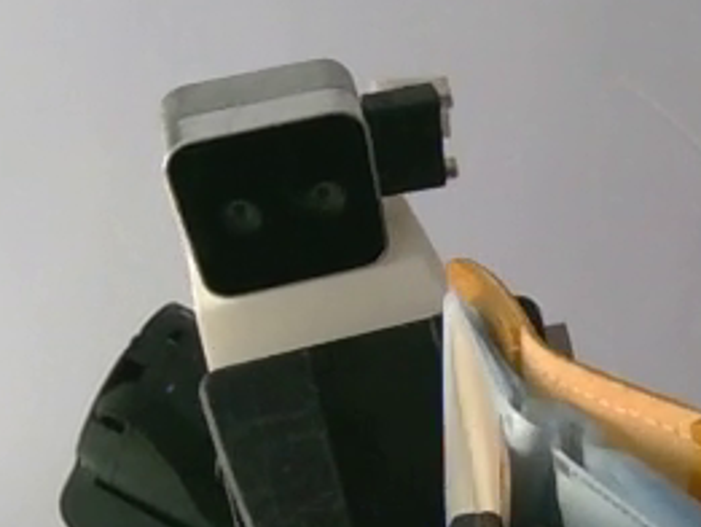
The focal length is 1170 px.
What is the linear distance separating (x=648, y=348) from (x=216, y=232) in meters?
0.40

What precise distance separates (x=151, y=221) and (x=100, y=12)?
10.4cm

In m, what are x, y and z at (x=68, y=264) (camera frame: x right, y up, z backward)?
(-0.146, -0.003, -0.645)

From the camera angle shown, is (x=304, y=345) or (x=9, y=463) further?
(x=9, y=463)

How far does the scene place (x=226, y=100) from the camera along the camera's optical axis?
0.824 ft

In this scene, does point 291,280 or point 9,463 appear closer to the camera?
point 291,280

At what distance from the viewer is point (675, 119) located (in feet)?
1.83

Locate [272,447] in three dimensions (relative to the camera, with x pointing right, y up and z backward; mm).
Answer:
(-14, -35, -225)

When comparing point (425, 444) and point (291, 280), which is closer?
point (425, 444)

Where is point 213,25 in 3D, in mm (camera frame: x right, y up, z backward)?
(-62, 111, -587)

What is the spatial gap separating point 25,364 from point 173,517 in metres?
0.37

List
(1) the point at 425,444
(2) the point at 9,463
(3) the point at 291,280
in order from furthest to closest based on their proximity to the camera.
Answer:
1. (2) the point at 9,463
2. (3) the point at 291,280
3. (1) the point at 425,444

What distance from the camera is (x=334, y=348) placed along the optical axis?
24.6cm

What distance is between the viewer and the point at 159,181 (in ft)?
2.03

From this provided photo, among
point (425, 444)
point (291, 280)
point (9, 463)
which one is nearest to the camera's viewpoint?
point (425, 444)

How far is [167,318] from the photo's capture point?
1.092ft

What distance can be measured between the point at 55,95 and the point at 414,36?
0.18m

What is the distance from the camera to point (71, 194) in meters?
0.63

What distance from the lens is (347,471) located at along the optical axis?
0.23 meters

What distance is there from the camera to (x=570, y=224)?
0.59 meters

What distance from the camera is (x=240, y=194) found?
0.813ft

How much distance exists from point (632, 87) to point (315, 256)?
1.126ft

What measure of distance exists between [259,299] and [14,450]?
479 mm
